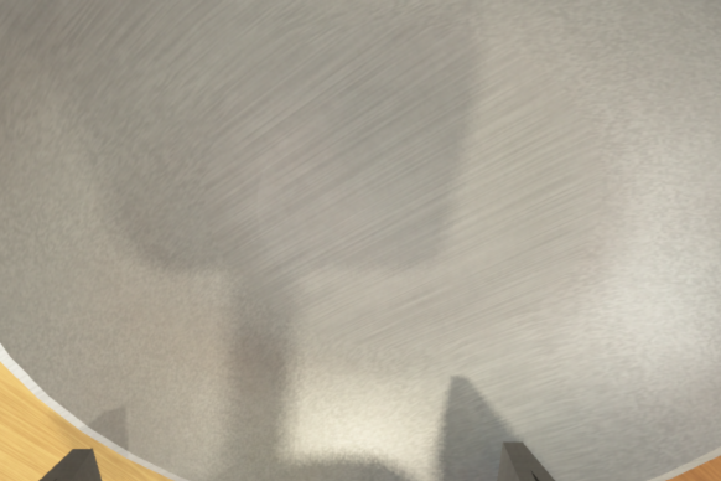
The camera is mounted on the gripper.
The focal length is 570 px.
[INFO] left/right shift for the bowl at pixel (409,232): Right by 0.025 m
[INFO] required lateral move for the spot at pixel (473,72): Right
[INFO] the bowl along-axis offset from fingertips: 0.036 m
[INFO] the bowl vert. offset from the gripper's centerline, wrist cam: Up by 0.037 m
